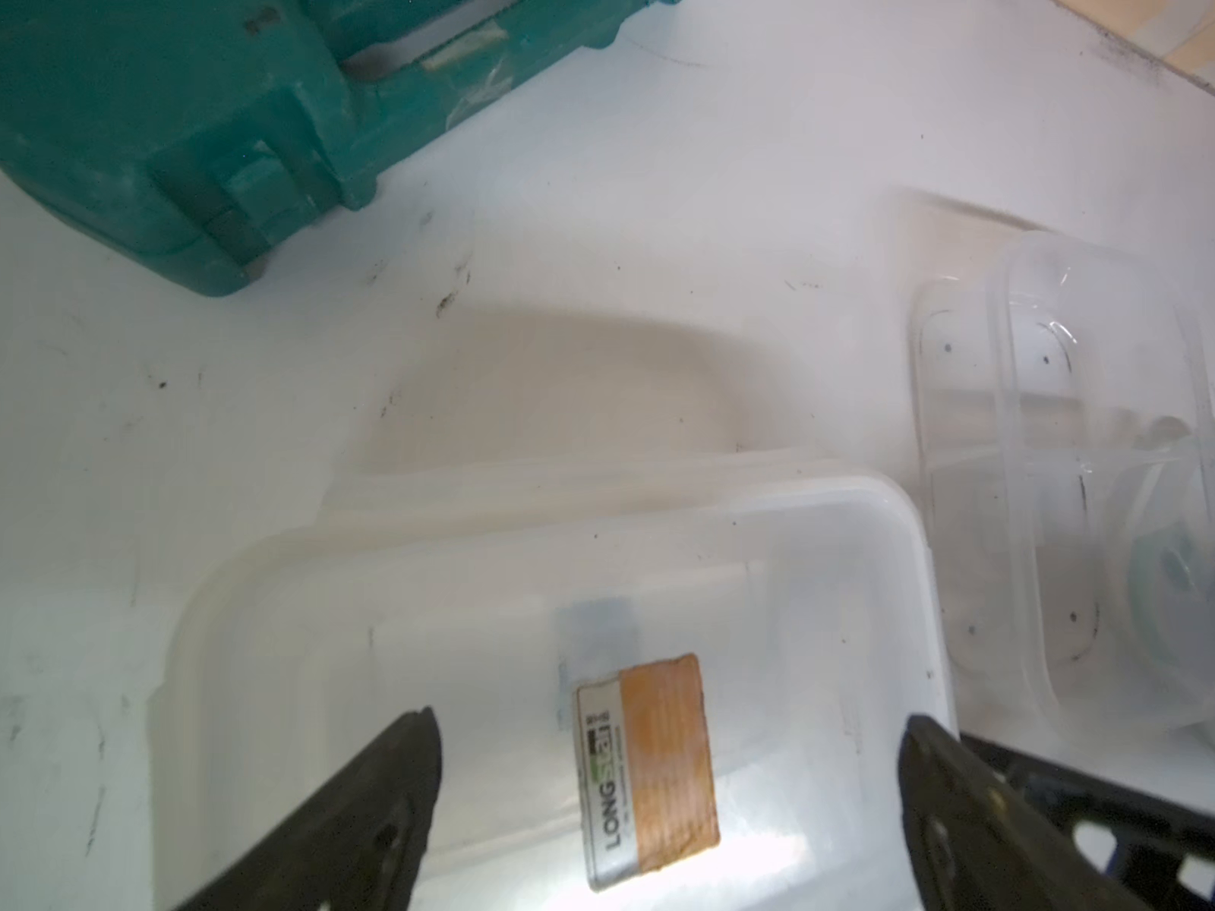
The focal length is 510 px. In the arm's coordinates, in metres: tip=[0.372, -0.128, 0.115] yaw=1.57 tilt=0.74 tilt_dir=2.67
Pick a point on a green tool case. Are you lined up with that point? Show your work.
Green tool case: at (190, 124)
Spot straight below the gripper: (640, 718)
Error right in the image ≈ -0.102 m
Error up in the image ≈ 0.125 m
Image right, in the arm's axes = (cos(yaw), sin(yaw)) = (cos(1.57), sin(1.57)) = (0.001, 1.000)
Image up, in the arm's axes = (-sin(yaw), cos(yaw)) = (-1.000, 0.001)
Move = error right × image right + error up × image up = -0.102 × (0.001, 1.000) + 0.125 × (-1.000, 0.001) = (-0.125, -0.102) m
Goal = tip + move = (0.372, -0.128) + (-0.125, -0.102) = (0.247, -0.230) m
Distance to move = √((-0.125)² + (-0.102)²) = 0.161 m
Lined up (within 0.02 m)? 0.161 ≥ 0.02, so no
